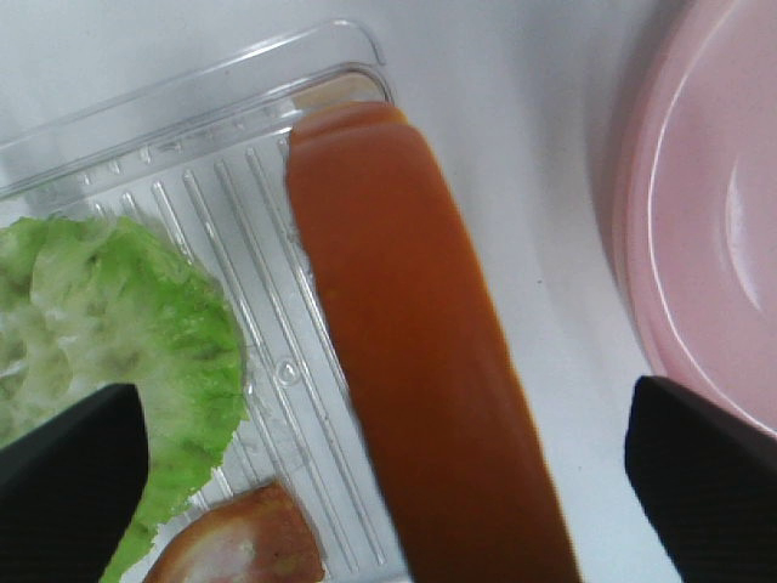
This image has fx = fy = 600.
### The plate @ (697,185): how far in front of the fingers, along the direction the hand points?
Around 83 millimetres forward.

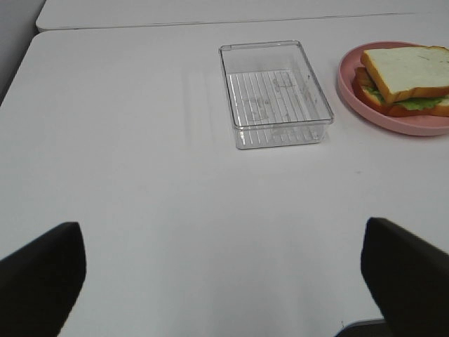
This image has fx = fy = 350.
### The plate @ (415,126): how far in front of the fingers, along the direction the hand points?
Around 354 millimetres forward.

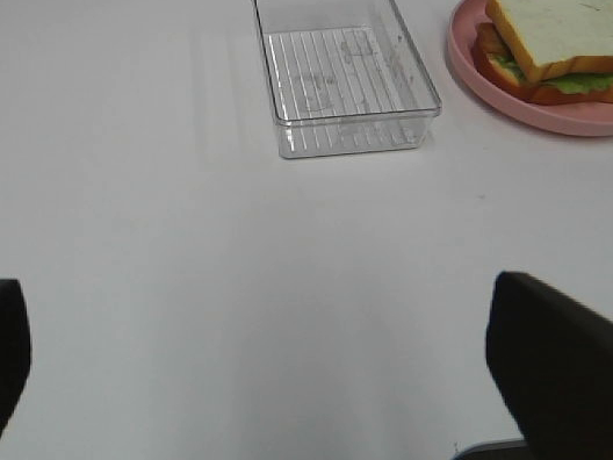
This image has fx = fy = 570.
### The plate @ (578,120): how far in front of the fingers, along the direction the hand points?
Around 353 millimetres forward.

